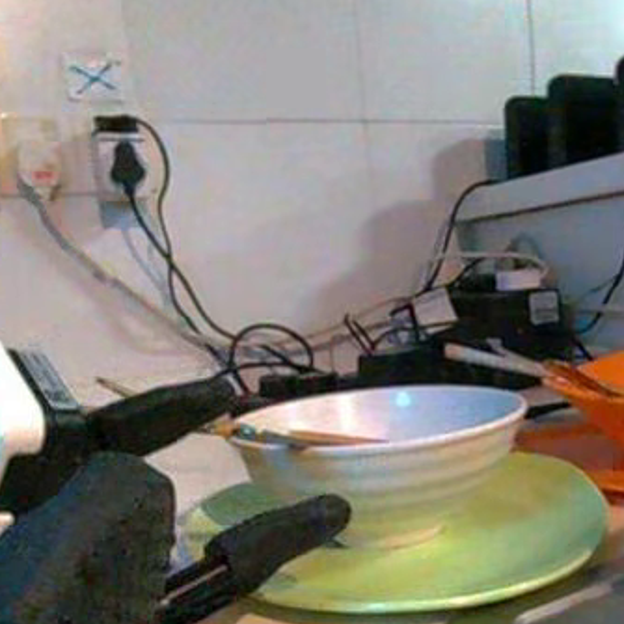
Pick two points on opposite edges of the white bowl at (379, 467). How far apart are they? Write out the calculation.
True size ~ 11.8 cm
Edges: (253, 477), (502, 459)
Size in the image = sqrt((502 - 253)**2 + (477 - 459)**2) = 250 px
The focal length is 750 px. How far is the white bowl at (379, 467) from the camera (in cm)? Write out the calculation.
Distance from the camera = focal length * true size / size in the image = 750 * 11.8 / 250 = 35.4 cm
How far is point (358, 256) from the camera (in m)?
0.941
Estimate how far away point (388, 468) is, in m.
0.326
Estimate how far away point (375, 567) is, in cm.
35.0
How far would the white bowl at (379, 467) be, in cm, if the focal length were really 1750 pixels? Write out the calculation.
Distance from the camera = focal length * true size / size in the image = 1750 * 11.8 / 250 = 82.6 cm
